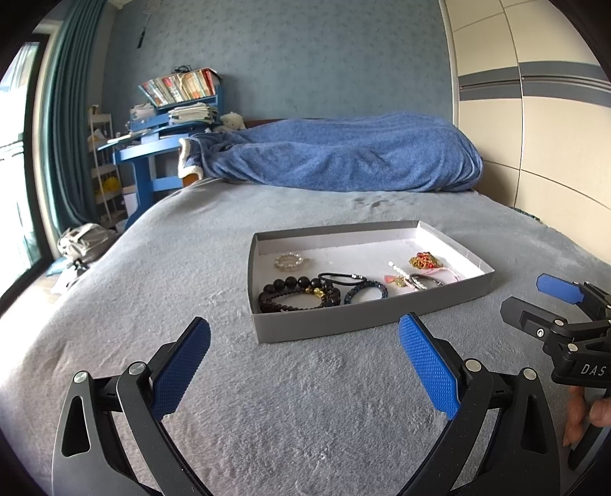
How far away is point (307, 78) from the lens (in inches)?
54.00

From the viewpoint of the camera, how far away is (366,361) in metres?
0.176

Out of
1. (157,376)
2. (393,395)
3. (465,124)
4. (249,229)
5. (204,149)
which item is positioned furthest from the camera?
(465,124)

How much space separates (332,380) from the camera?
160 millimetres

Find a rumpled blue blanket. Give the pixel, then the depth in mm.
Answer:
(343, 156), 891 mm

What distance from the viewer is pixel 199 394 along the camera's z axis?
0.465ft

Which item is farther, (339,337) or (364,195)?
(364,195)

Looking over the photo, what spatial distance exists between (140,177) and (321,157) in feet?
4.663

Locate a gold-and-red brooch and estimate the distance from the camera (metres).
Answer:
[424, 261], 0.301 metres

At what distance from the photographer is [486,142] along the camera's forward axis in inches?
47.91

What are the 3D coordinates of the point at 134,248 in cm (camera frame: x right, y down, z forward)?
(-32.1, -0.8, 35.9)

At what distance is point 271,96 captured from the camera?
141.8 cm

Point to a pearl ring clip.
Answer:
(288, 263)

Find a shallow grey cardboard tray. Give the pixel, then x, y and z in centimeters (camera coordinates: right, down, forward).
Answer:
(354,324), at (4.5, 6.6, 20.3)

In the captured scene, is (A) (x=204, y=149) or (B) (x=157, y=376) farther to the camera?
(A) (x=204, y=149)

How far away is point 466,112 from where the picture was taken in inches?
53.04

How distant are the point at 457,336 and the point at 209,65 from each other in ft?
6.668

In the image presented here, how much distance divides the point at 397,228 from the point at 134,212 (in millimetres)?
1788

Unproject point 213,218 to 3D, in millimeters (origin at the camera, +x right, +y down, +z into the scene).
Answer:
(-220, -81, 528)

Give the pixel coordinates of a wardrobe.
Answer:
(535, 133)

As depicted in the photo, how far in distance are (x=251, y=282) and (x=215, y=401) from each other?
5.00 inches

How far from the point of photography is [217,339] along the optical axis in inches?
7.78

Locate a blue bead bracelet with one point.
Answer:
(366,292)
